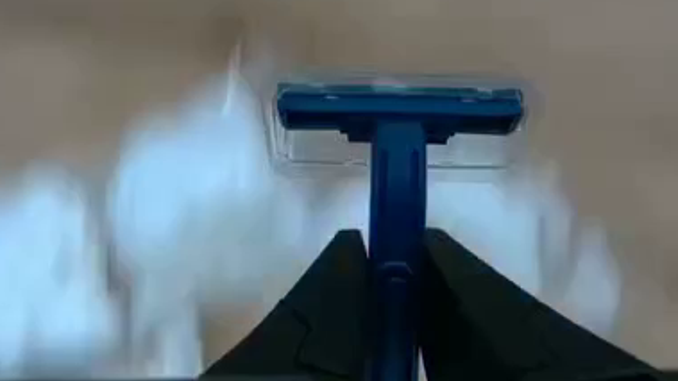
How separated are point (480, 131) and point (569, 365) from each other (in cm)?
5.0

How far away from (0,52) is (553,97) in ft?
0.980

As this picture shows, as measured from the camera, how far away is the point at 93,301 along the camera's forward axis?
24.1cm

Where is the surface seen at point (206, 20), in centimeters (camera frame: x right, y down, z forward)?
(-6.3, -8.0, 27.3)

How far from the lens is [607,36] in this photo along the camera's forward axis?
20.0cm

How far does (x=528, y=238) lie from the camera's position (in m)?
0.180

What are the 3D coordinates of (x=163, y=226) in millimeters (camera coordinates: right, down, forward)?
(-71, 14, 237)

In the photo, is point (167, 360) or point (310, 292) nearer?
point (310, 292)

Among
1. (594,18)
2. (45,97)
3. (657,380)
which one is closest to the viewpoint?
(657,380)

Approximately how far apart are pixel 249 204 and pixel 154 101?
8.8 cm

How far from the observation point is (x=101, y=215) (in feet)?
0.840

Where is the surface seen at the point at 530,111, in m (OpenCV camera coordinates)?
(0.068, -0.028, 0.205)

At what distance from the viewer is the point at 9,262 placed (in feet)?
0.832

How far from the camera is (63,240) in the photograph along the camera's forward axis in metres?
0.248

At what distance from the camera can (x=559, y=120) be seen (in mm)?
201

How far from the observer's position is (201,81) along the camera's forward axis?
26.6cm

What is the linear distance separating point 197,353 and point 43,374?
0.064 meters

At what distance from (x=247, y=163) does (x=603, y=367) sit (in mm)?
178

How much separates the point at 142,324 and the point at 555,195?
0.167 meters

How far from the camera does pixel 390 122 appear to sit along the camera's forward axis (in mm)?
98

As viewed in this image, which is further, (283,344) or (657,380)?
(283,344)

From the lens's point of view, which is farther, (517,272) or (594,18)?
(594,18)

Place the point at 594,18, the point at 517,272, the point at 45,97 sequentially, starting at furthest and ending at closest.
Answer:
1. the point at 45,97
2. the point at 594,18
3. the point at 517,272
